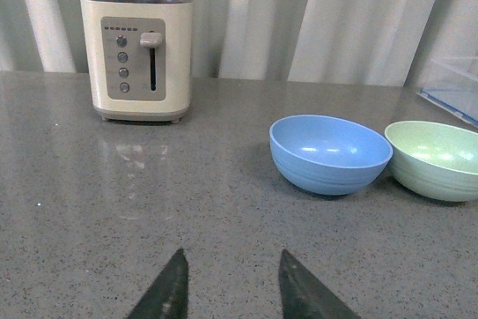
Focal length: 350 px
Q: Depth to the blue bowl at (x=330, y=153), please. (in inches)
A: 17.7 in
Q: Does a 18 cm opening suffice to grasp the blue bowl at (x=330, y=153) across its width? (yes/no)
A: Yes
